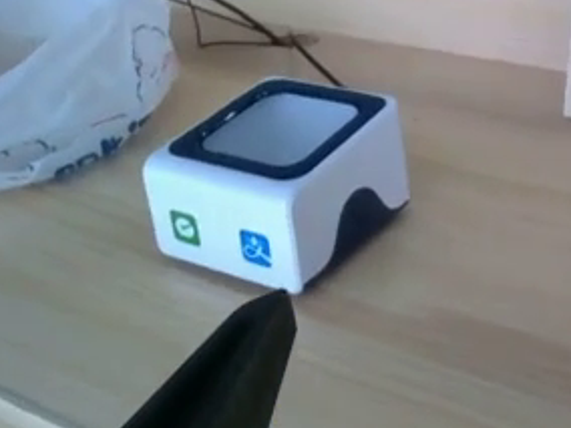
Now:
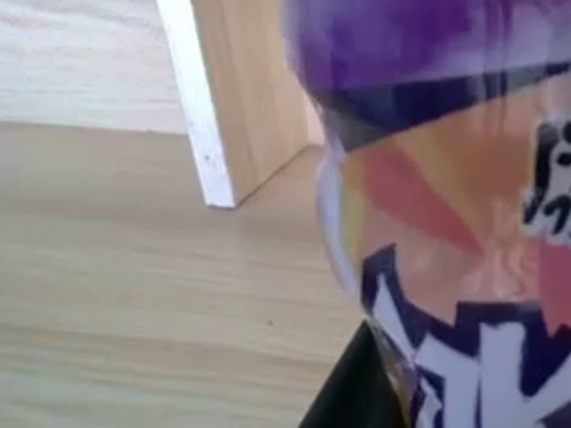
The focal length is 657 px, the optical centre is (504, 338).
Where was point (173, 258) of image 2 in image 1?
[555, 147]
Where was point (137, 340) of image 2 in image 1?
[552, 190]
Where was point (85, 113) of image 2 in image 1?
[459, 43]
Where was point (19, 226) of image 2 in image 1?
[445, 116]
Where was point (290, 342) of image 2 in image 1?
out of view
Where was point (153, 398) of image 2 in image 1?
out of view
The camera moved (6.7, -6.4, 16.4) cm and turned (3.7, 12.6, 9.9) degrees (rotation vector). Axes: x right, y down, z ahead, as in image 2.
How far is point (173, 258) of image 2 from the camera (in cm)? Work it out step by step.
Match in image 1: (555, 147)
Lens distortion: small
With the camera's turn undone = (555, 147) rotated by (-3.7, -12.6, -9.9) degrees = (381, 197)
Parallax in x = 381 - 173 = 208 px
Pixels from centre = 381 - 504 = -123 px
Depth = (focal length × move right - pixels from centre × move ahead) / parallax = (657 × 6.7 - (-123) × 16.4) / 208 = (4401.9 - (-2017.2)) / 208 = 6419.1 / 208 = 30.9 cm
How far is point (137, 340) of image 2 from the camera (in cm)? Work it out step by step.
Match in image 1: (552, 190)
Lens distortion: small
With the camera's turn undone = (552, 190) rotated by (-3.7, -12.6, -9.9) degrees = (385, 239)
Parallax in x = 385 - 137 = 248 px
Pixels from centre = 385 - 504 = -119 px
Depth = (focal length × move right - pixels from centre × move ahead) / parallax = (657 × 6.7 - (-119) × 16.4) / 248 = (4401.9 - (-1951.6)) / 248 = 6353.5 / 248 = 25.6 cm
